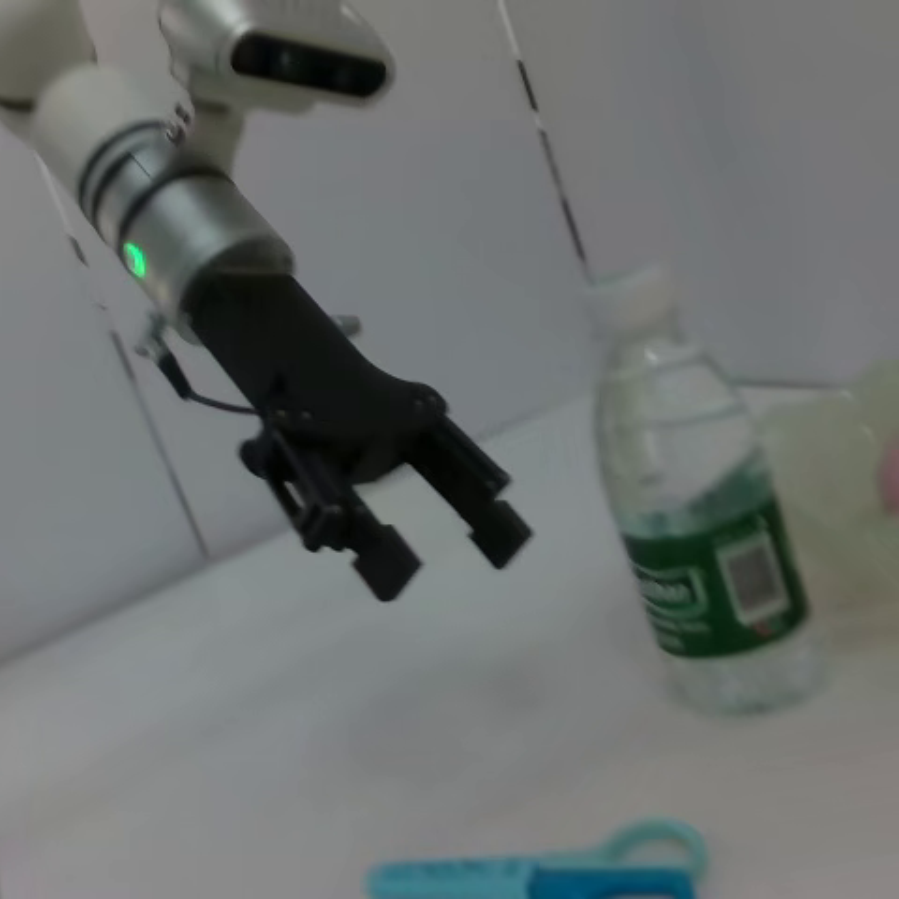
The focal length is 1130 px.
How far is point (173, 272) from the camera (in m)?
0.471
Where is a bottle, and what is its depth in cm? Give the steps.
Location: (703, 544)
Edges: (628, 276), (755, 713)
Apparent size = sqrt((755 - 628)^2 + (713 - 276)^2) = 455 px
Actual size: about 17.5 cm
Distance from the camera = focal length * actual size / apparent size = 1130 * 17.5 / 455 = 43.5 cm
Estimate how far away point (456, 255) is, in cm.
100.1
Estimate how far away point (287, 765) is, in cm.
55.0
